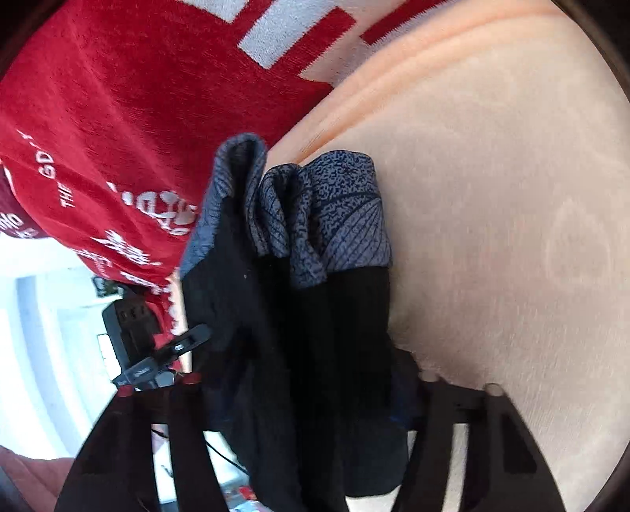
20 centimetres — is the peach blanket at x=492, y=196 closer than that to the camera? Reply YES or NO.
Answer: YES
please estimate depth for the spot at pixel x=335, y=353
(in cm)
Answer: Around 9.2 centimetres
